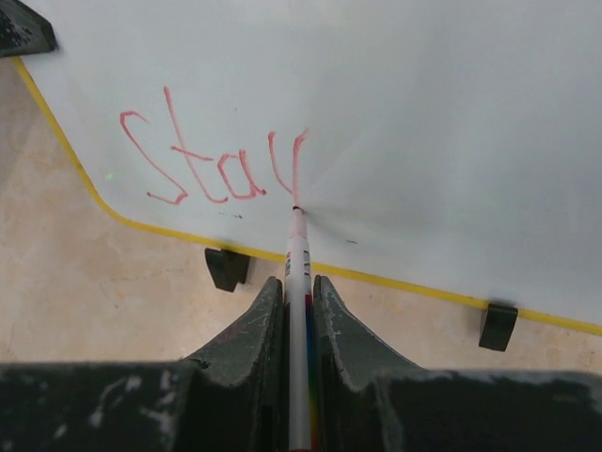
- How far apart are point (x=169, y=93) and the slim white marker at (x=297, y=254) in real space, point to point?
[A] 137 millimeters
[B] 94 millimeters
- [B]
- Work out how far the slim white marker at (x=297, y=254) is from the camera's viewpoint.
[A] 98 millimeters
[B] 160 millimeters
- [B]
- Check if point (x=169, y=93) is closer to camera than point (x=31, y=201).
[A] Yes
[B] No
- [A]
- What is the distance between point (x=478, y=144) and point (x=166, y=183), measured point to point?
[A] 47 millimeters
[B] 87 millimeters
[C] 162 millimeters
- [C]
- When you look at this photo, can you tell me which of the two, point (x=478, y=144) or point (x=166, y=183), is positioned farther away from the camera that took it?
[A] point (x=478, y=144)
[B] point (x=166, y=183)
- [B]
- Give me the depth of point (x=83, y=244).
[A] 307 millimeters
[B] 180 millimeters
[C] 106 millimeters
[D] 62 millimeters
- [A]
- Work out how far point (x=216, y=185) is from point (x=92, y=238).
[A] 103 millimeters
[B] 211 millimeters
[C] 147 millimeters
- [C]
